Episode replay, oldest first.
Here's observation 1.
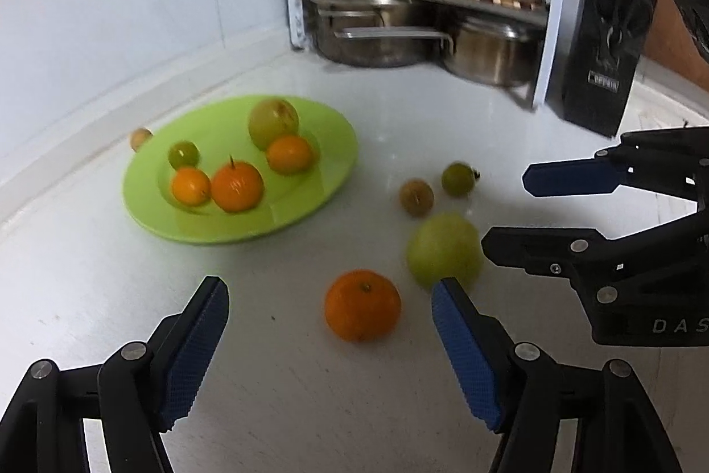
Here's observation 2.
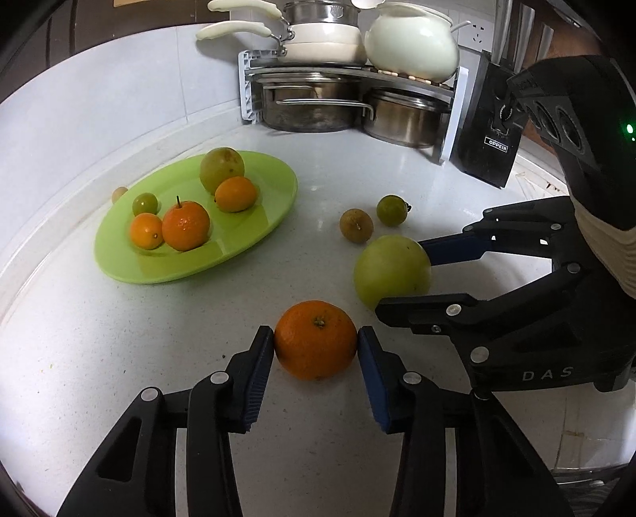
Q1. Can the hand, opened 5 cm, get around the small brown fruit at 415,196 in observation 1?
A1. Yes.

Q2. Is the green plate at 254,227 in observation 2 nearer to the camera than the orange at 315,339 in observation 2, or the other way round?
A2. The orange.

